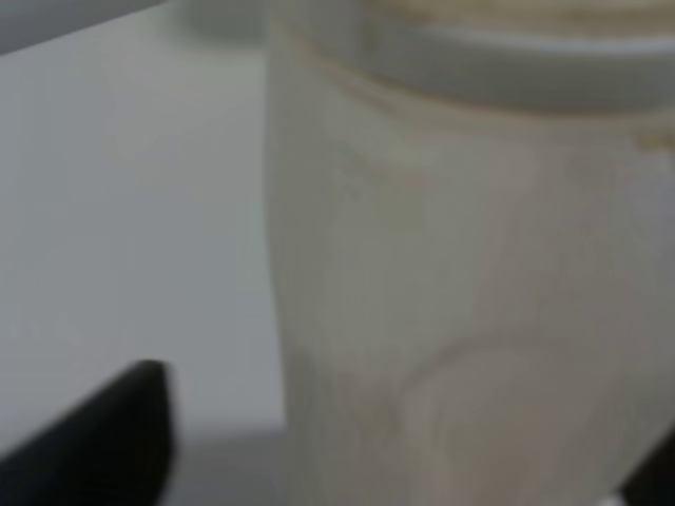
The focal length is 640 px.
What's the depth of the spot at pixel <52, 125> in this frame? Answer: 202mm
Now determine: the spot at pixel <191, 339> or the spot at pixel <16, 60>, which is farther from the camera? Answer: The spot at pixel <16, 60>
Figure out whether the spot at pixel <87, 357> or the spot at pixel <94, 147> is nearer the camera. Answer: The spot at pixel <87, 357>
What's the camera's distance to the spot at pixel <227, 448>? Answer: 123mm
Say the depth of the spot at pixel <208, 420>. Answer: 128mm
